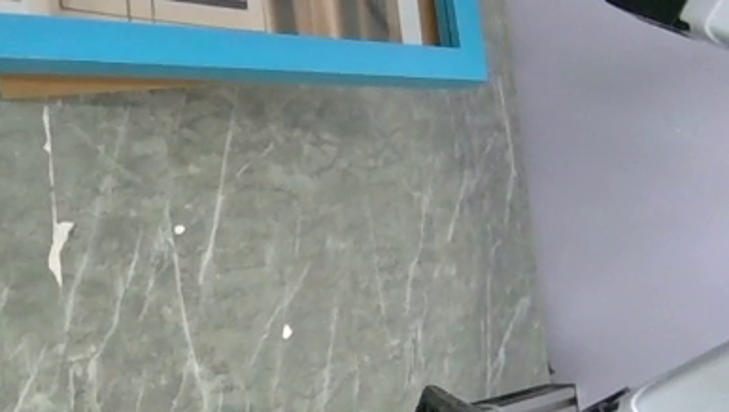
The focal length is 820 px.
Prompt: Depth of the spot at [495, 271] from the viewer?
Response: The depth of the spot at [495, 271] is 78.9 cm.

Prompt: Estimate the real-world distance between the spot at [486, 227] and the spot at [252, 229].
Response: Straight-line distance, the spot at [486, 227] to the spot at [252, 229]: 34.0 cm.

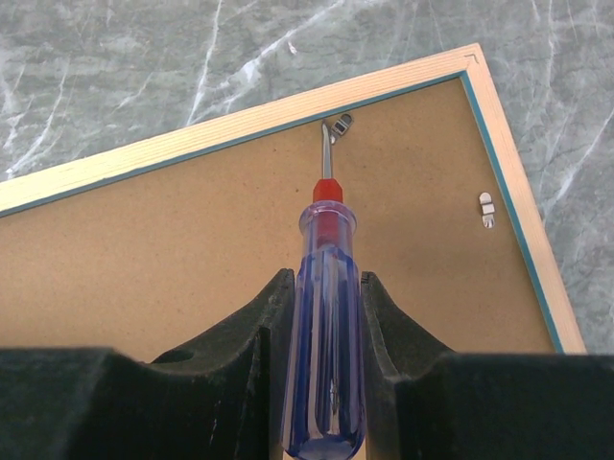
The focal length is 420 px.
Prompt: Depth of the spot at [270, 57] from the viewer?
Response: The depth of the spot at [270, 57] is 26.5 cm.

Prompt: Estimate the real-world distance between the spot at [301, 49] and the spot at [270, 57].
Response: Straight-line distance, the spot at [301, 49] to the spot at [270, 57]: 2.1 cm.

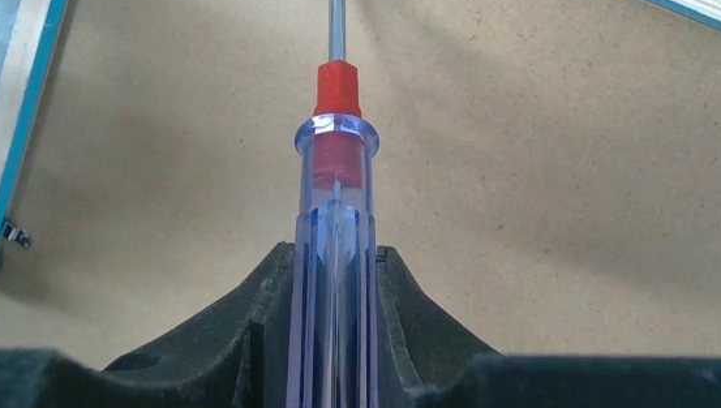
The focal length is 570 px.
Prompt: Depth of the spot at [527, 292] from the viewer?
Response: The depth of the spot at [527, 292] is 23.6 cm.

Prompt: Estimate the real-world distance between the spot at [258, 369] and the spot at [622, 219].
Response: Straight-line distance, the spot at [258, 369] to the spot at [622, 219]: 18.5 cm.

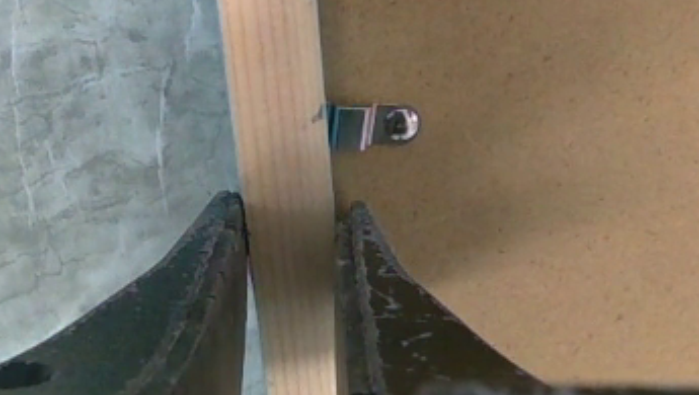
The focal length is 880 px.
Prompt: Depth of the spot at [394, 357] from the viewer?
Response: The depth of the spot at [394, 357] is 8.3 cm.

Prompt: Estimate the real-world distance between the spot at [517, 329] and the spot at [236, 134].
Response: Straight-line distance, the spot at [517, 329] to the spot at [236, 134]: 7.4 cm.

